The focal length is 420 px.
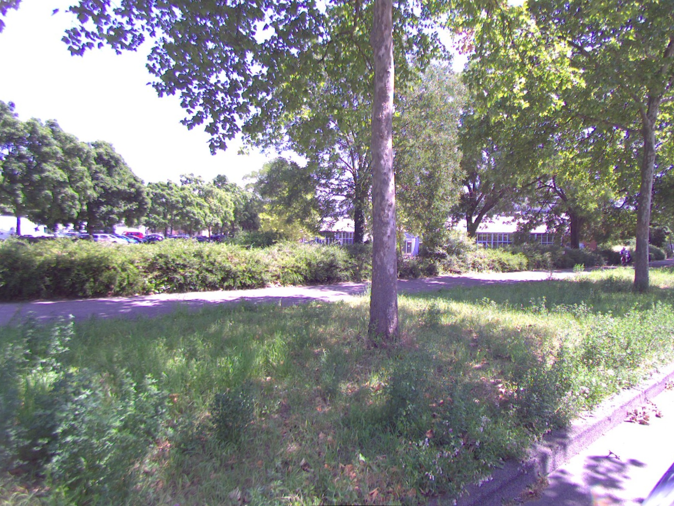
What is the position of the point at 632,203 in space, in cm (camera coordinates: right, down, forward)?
(2514, -405, 3426)

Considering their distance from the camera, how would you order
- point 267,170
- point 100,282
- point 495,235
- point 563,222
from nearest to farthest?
1. point 100,282
2. point 267,170
3. point 563,222
4. point 495,235

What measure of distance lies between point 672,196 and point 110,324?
160 feet

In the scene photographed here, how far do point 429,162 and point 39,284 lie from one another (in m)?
12.4

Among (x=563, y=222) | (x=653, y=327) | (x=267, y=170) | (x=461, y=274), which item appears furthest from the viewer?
(x=563, y=222)

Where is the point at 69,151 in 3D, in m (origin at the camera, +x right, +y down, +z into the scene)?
(-18.44, -6.77, 29.79)

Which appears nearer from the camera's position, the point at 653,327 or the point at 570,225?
the point at 653,327

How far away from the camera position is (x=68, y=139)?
2996 cm

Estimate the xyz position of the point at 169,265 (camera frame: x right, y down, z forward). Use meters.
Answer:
(-4.31, 0.30, 11.06)

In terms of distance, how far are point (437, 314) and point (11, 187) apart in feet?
103

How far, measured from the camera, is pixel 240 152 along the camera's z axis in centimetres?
989

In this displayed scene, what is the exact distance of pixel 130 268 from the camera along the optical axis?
10748 millimetres

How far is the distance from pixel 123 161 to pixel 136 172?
1.77 metres

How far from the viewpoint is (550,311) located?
313 inches

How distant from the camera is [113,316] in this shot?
688 cm

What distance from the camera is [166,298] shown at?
33.1 ft

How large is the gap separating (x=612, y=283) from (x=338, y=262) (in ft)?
28.4

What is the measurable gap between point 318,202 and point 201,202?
132 feet

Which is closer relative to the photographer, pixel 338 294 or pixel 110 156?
pixel 338 294

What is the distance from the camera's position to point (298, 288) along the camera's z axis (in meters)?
12.4

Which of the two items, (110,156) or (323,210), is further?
(110,156)

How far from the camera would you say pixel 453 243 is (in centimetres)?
1972

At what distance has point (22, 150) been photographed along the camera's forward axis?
3299 cm
